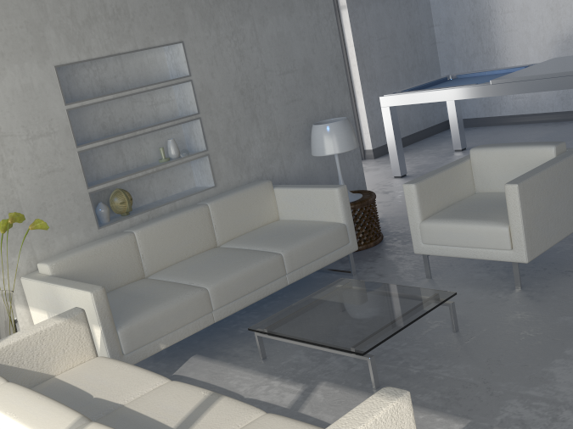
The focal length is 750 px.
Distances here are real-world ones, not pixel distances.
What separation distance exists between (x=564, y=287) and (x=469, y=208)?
72 cm

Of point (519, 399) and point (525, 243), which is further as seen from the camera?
point (525, 243)

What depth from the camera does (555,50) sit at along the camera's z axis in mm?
8448

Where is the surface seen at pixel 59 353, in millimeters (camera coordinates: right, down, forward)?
(-986, 607, 3253)

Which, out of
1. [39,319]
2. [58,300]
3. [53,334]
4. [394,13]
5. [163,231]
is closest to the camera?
[53,334]

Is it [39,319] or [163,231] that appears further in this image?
[163,231]

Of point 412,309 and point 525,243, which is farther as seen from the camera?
point 525,243

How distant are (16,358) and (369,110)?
244 inches

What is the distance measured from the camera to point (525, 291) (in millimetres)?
4067

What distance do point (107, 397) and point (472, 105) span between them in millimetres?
7466

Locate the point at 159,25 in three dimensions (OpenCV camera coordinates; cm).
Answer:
(-81, -120, 476)

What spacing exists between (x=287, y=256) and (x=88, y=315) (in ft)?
4.15

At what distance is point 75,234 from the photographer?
14.5 feet

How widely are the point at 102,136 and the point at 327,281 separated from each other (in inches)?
67.3

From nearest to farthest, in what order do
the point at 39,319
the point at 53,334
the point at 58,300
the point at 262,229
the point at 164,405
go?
the point at 164,405, the point at 53,334, the point at 58,300, the point at 39,319, the point at 262,229

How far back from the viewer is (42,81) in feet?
13.9

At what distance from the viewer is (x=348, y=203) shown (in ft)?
15.7

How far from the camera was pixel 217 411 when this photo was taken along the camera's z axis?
2596mm

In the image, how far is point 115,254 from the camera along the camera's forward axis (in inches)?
170

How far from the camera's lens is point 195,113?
501 centimetres

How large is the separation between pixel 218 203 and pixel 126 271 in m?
0.79

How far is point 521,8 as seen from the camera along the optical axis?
8.58 m

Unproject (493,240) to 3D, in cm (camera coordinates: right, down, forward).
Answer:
(112, 14, 410)
